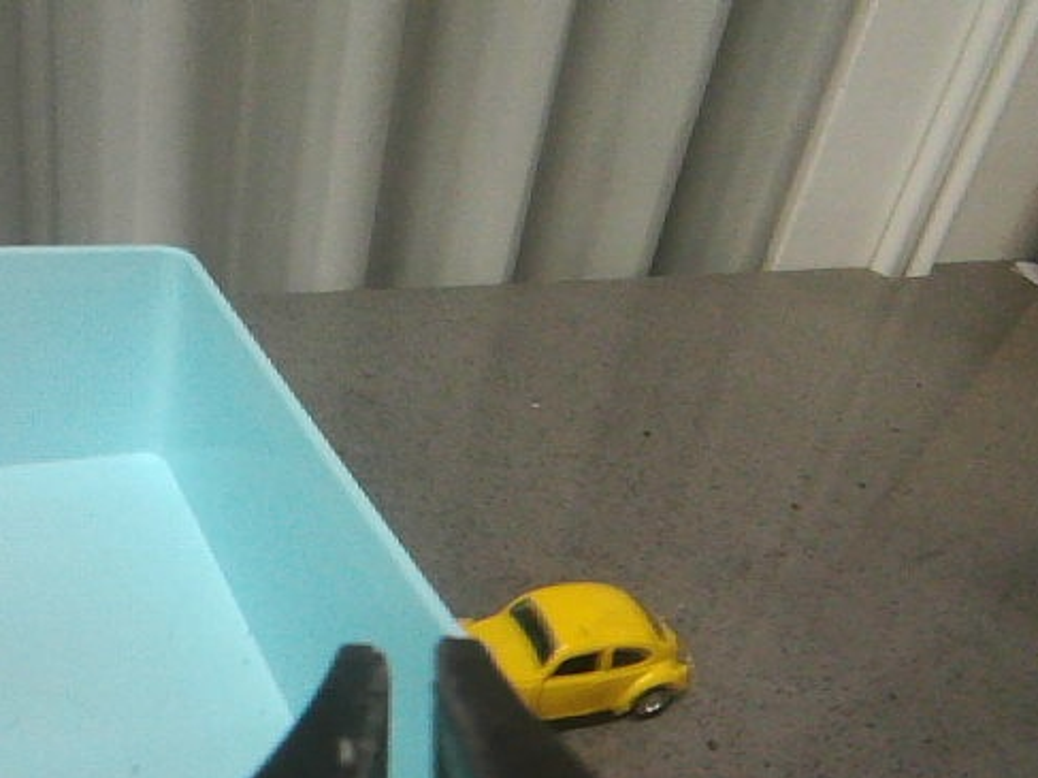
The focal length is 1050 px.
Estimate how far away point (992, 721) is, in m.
0.46
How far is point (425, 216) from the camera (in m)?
0.71
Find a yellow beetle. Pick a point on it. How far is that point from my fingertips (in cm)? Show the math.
Where the fingertips would meet: at (402, 768), depth ≈ 11.6 cm
Yellow beetle: at (578, 649), depth ≈ 38.7 cm
Forward = object depth - fingertip depth = 38.7 - 11.6 = 27.1 cm
Right of the fingertips ≈ 6.4 cm
Down from the fingertips ≈ 3.3 cm
Distance = √(forward² + right² + down²) = √(27.1² + 6.4² + 3.3²) = 28.0 cm
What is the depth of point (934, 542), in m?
0.58
